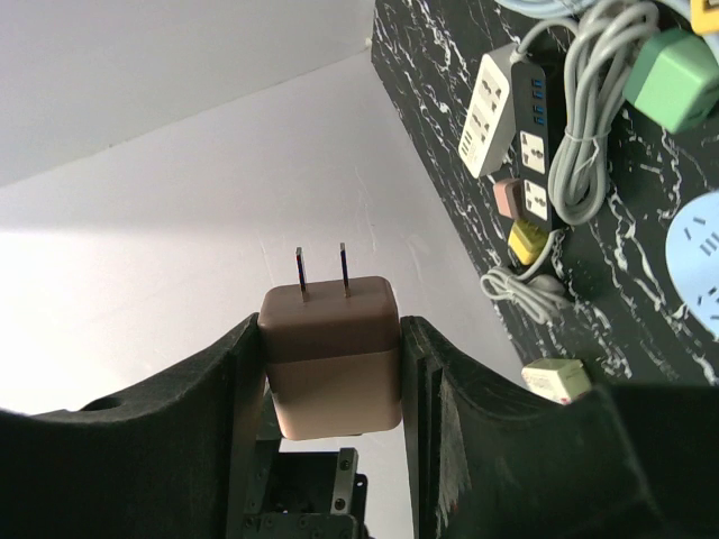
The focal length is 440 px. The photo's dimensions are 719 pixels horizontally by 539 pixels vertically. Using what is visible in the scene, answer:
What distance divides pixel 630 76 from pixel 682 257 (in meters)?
0.12

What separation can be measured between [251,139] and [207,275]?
26.4 cm

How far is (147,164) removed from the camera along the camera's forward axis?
80.4cm

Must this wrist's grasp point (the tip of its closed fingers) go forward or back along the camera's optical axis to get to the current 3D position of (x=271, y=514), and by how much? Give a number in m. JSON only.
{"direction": "forward", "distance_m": 0.074}

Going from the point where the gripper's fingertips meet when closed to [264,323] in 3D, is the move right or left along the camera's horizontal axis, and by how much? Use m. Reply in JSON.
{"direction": "left", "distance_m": 0.019}

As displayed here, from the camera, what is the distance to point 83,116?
28.21 inches

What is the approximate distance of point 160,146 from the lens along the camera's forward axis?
0.81 metres

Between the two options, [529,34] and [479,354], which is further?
[479,354]

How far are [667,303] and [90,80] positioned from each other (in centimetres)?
79.2

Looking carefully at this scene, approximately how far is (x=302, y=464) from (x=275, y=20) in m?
0.69

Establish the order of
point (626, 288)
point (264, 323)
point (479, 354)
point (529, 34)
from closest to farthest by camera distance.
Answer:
point (264, 323)
point (529, 34)
point (626, 288)
point (479, 354)

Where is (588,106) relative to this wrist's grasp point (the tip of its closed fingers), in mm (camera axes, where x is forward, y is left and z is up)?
(161, -170, 136)

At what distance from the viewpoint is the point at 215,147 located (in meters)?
0.81

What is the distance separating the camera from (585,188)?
0.37 metres

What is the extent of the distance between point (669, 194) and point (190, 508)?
1.185 ft

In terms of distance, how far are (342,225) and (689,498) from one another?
0.77 meters

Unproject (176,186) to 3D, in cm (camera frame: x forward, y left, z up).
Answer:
(79.7, 33.2, 15.7)

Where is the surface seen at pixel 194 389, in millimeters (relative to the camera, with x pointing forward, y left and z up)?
(82, 31, -21)

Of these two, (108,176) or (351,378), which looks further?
(108,176)

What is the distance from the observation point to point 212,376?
0.09m

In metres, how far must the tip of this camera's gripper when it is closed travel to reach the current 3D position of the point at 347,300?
0.02

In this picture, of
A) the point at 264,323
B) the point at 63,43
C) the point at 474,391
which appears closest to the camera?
the point at 474,391

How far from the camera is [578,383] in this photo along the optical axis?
52.5 centimetres

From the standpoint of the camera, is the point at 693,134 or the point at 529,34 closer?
the point at 693,134

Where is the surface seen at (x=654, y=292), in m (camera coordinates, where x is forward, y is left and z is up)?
(0.368, -0.247, -0.016)

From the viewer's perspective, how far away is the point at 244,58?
0.75 meters

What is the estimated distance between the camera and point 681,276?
0.971 feet
